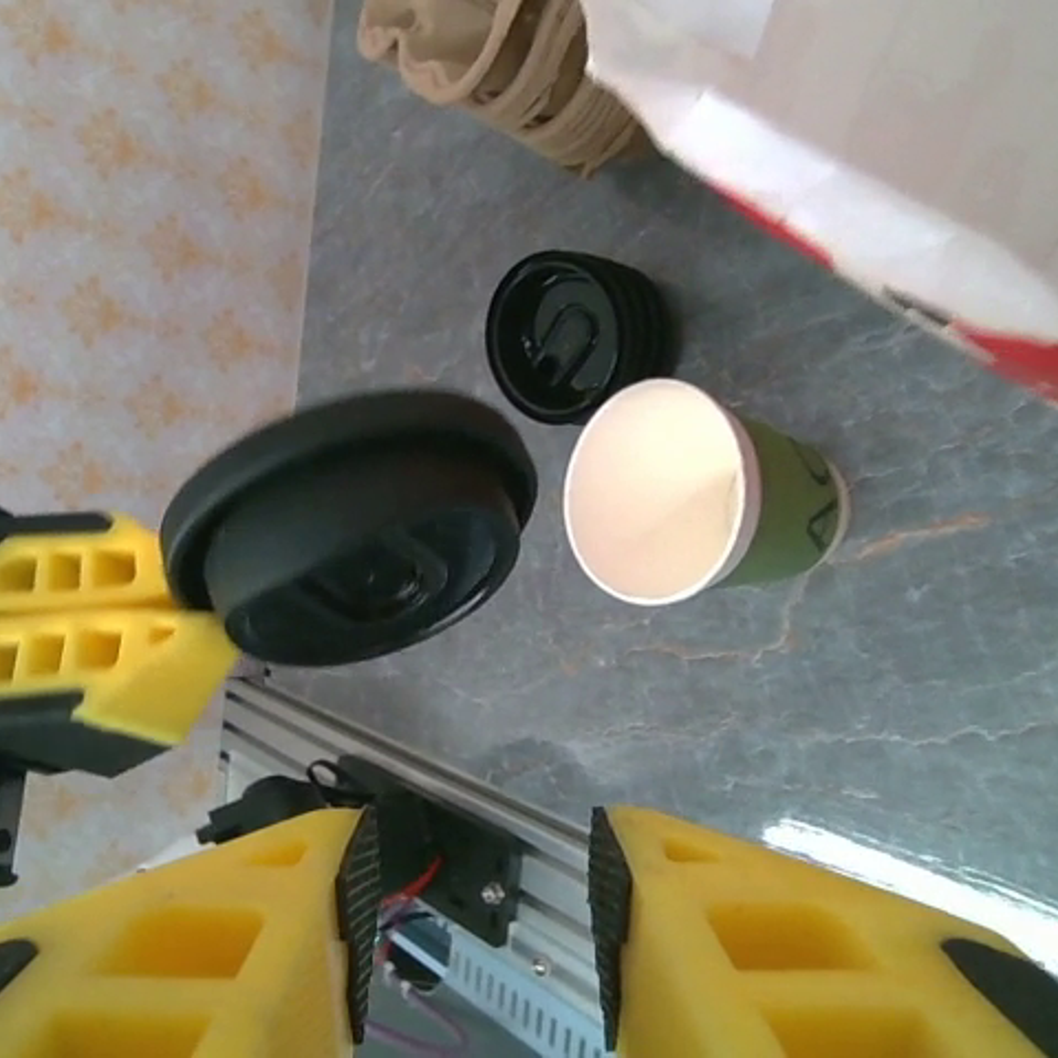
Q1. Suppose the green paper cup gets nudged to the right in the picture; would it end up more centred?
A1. no

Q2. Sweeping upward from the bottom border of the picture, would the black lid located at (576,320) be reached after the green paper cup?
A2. yes

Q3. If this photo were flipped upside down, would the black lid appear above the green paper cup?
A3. no

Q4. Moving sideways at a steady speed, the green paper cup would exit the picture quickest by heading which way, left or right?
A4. right

